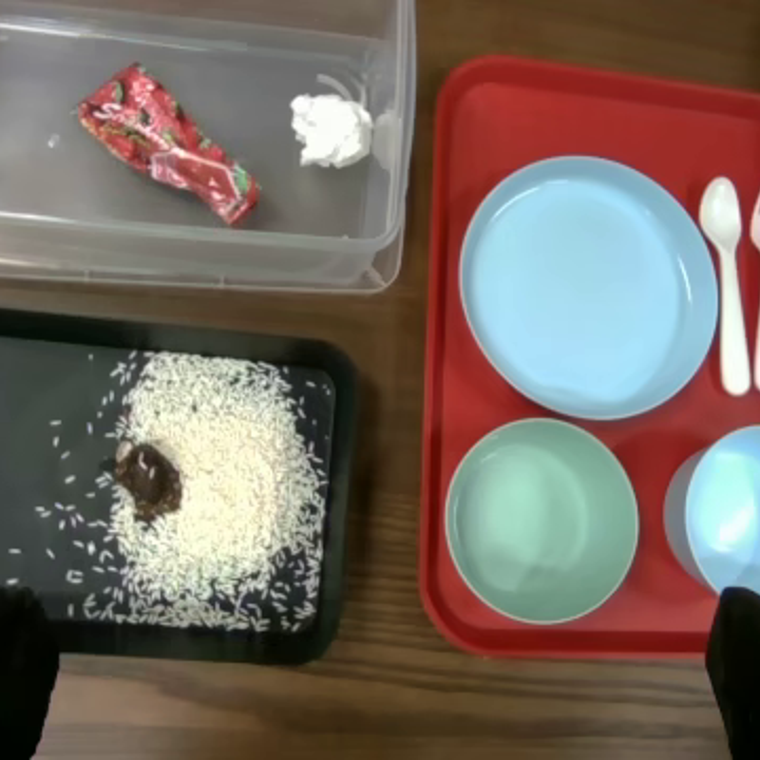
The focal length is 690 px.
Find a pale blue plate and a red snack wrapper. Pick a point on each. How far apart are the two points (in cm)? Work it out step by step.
Pale blue plate: pixel (590, 305), depth ≈ 47.7 cm
Red snack wrapper: pixel (131, 115), depth ≈ 44.6 cm
Gap across the image ≈ 33.1 cm
Depth gap = 47.7 − 44.6 = 3.1 cm
Total distance = √(gap across the image² + depth gap²) = √(33.1² + 3.1²) = 33.2 cm
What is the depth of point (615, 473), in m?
0.418
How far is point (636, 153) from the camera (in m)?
0.505
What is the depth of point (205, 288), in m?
0.443
